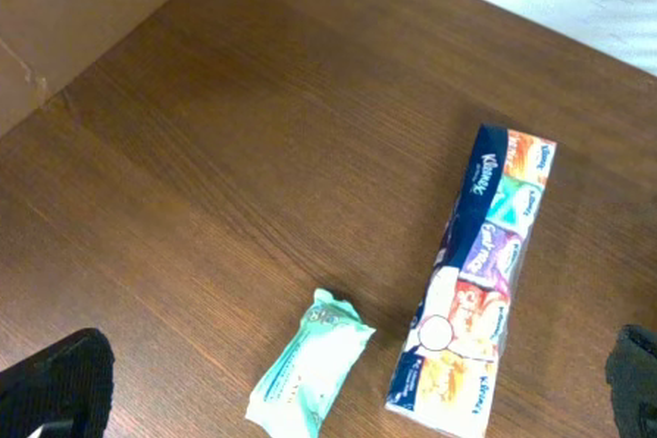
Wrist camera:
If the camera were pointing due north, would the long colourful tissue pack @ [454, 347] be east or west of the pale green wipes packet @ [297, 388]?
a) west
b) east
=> b
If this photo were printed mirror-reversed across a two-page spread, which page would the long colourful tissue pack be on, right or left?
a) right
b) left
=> b
